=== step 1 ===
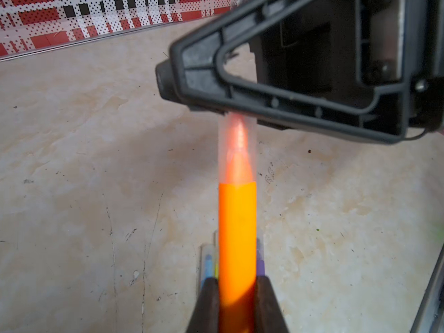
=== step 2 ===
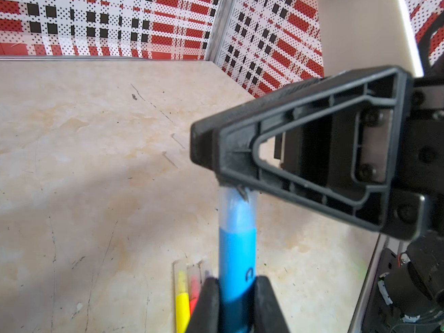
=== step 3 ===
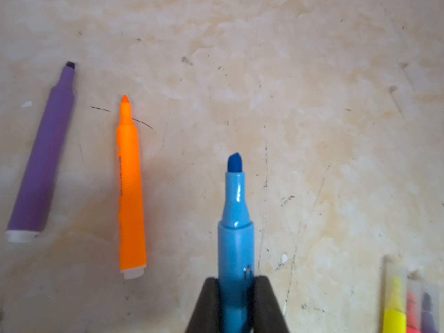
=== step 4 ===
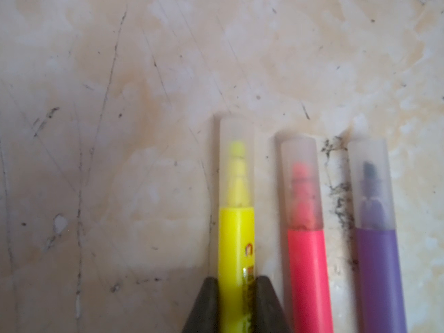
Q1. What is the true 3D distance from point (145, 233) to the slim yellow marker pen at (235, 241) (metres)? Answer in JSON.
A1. {"answer_m": 0.041}

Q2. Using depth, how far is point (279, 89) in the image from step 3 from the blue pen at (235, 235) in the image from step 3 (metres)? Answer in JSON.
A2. {"answer_m": 0.185}

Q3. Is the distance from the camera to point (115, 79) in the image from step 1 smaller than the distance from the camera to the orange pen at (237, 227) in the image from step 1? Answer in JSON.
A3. {"answer": false}

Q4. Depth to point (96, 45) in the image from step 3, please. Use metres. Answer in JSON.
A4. {"answer_m": 0.198}

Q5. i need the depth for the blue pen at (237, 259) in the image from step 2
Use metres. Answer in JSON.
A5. {"answer_m": 0.085}

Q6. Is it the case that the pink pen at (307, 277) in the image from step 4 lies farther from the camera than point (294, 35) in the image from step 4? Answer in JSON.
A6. {"answer": false}

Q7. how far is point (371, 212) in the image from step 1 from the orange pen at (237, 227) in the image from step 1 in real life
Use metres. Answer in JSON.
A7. {"answer_m": 0.342}

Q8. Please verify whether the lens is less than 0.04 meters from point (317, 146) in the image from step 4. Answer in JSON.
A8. {"answer": false}

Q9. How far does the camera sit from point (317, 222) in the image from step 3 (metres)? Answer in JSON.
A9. {"answer_m": 0.199}

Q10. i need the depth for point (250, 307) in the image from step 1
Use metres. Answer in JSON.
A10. {"answer_m": 0.076}

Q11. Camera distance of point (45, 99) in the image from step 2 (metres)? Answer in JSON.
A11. {"answer_m": 0.417}

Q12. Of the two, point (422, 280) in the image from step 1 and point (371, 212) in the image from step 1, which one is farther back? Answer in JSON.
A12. {"answer": "point (371, 212) in the image from step 1"}

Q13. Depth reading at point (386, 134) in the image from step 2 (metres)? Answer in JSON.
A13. {"answer_m": 0.090}

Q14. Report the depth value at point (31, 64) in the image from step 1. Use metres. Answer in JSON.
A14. {"answer_m": 0.441}

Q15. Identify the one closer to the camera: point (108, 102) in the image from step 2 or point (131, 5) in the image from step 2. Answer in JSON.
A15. {"answer": "point (108, 102) in the image from step 2"}

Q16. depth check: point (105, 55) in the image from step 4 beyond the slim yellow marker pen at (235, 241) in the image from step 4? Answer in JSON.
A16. {"answer": true}

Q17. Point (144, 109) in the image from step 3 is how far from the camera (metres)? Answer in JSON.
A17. {"answer_m": 0.192}

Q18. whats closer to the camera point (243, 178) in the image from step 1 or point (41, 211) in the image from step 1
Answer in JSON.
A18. {"answer": "point (243, 178) in the image from step 1"}

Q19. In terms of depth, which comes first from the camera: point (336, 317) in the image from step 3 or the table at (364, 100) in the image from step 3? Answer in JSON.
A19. {"answer": "point (336, 317) in the image from step 3"}

